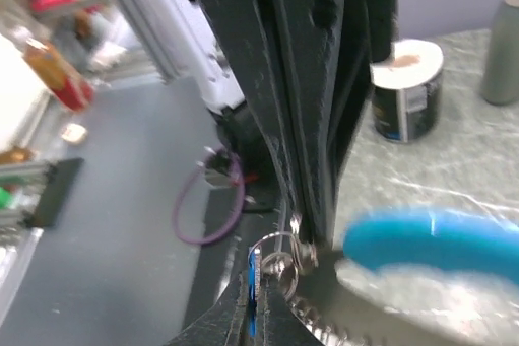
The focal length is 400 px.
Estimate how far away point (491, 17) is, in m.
0.686
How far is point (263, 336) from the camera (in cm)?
8.8
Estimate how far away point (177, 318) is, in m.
0.559
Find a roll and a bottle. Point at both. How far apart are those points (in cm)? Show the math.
Roll: pixel (407, 82), depth ≈ 51.9 cm
Bottle: pixel (518, 24), depth ≈ 48.8 cm
Gap in the image plane ≈ 14.0 cm
Depth gap = 51.9 - 48.8 = 3.1 cm
Total distance = sqrt(gap in the image plane^2 + depth gap^2) = sqrt(14.0^2 + 3.1^2) = 14.3 cm
